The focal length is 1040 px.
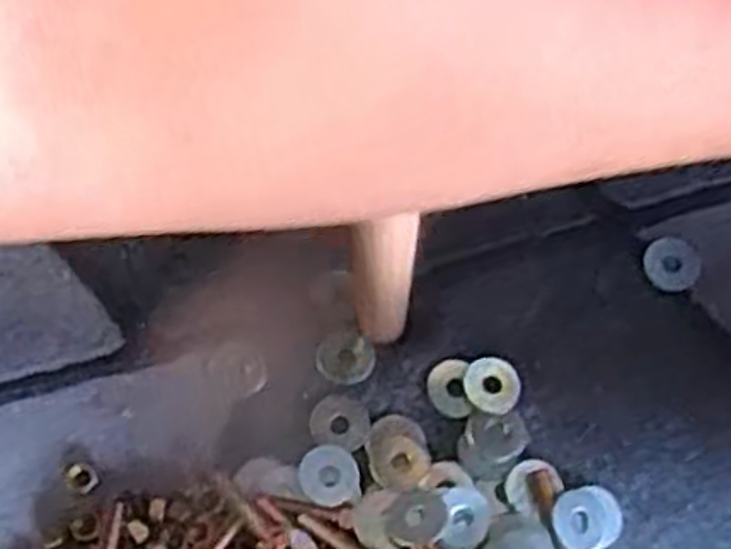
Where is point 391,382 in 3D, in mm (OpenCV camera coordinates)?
(11, 46, 439)

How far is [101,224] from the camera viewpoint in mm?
191

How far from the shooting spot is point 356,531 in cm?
40.8

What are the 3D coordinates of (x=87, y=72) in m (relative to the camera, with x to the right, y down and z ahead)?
(-0.043, -0.031, 0.160)

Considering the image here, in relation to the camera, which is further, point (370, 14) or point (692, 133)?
point (692, 133)

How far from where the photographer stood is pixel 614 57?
0.20 m

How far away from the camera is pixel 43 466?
42.3cm

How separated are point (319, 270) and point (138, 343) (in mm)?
84

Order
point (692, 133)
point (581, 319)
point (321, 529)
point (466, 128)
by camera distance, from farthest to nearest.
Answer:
point (581, 319) → point (321, 529) → point (692, 133) → point (466, 128)

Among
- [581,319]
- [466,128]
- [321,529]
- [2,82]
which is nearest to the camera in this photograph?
[2,82]

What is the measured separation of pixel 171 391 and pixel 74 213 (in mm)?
262

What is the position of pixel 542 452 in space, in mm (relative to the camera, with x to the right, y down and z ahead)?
(73, 73, 429)

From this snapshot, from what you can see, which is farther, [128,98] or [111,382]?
[111,382]

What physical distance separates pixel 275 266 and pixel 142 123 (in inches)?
11.31

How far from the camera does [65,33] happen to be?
154 mm

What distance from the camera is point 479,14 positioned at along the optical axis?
0.580ft

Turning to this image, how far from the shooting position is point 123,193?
182 mm

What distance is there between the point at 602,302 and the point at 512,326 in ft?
0.14

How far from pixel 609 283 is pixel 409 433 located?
11.1 cm

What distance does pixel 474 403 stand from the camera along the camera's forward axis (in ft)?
1.43

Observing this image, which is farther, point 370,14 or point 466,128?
point 466,128

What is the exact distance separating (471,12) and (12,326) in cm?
32.5

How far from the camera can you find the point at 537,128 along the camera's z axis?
0.666 ft
